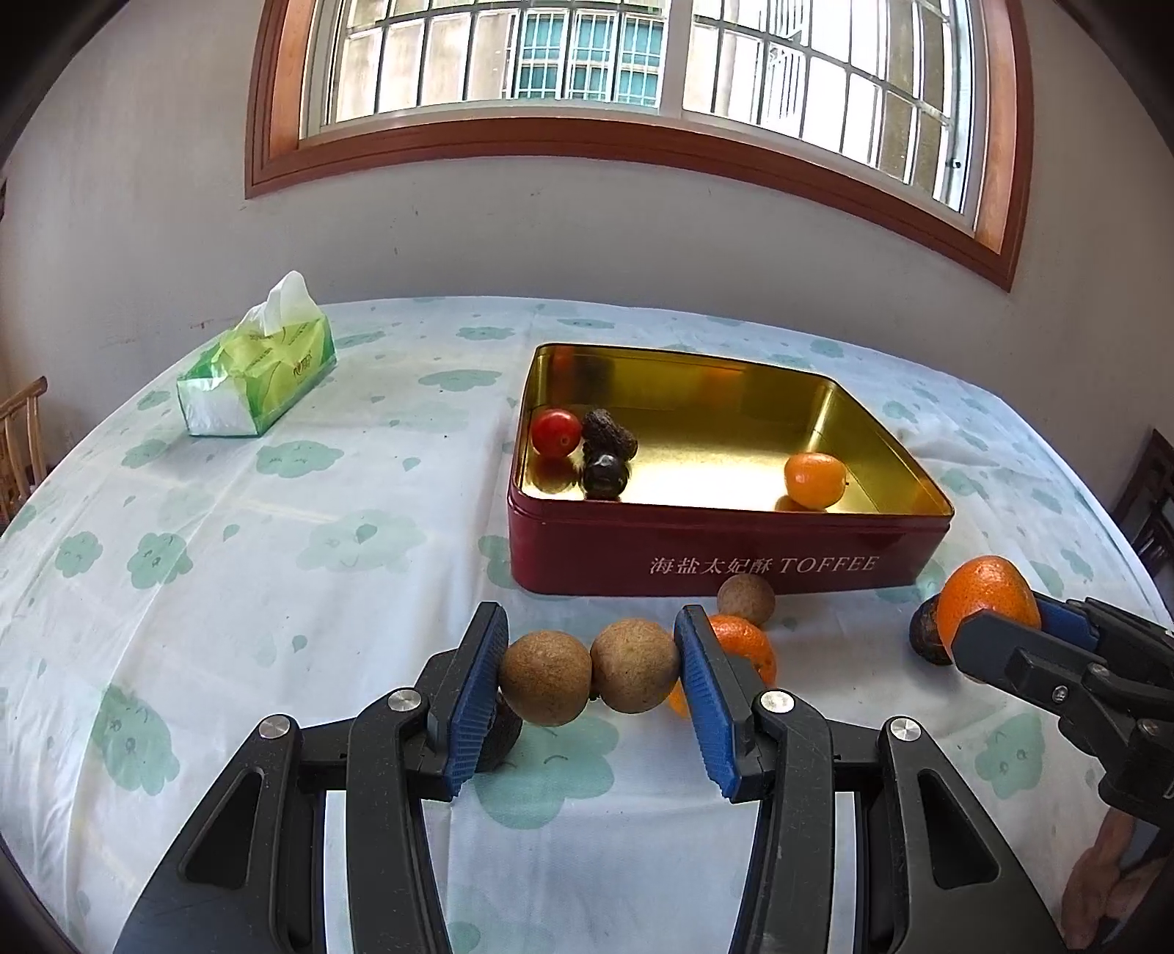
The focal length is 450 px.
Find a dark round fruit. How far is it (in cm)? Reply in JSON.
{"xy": [605, 475], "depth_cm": 23.9}
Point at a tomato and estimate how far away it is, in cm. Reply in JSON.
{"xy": [556, 432], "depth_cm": 25.8}
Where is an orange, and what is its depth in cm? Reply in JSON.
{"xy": [817, 478], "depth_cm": 24.4}
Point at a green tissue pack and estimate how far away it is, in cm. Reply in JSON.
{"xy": [258, 369], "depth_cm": 26.0}
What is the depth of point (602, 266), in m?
0.650
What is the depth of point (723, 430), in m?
0.328
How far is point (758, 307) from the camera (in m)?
0.677
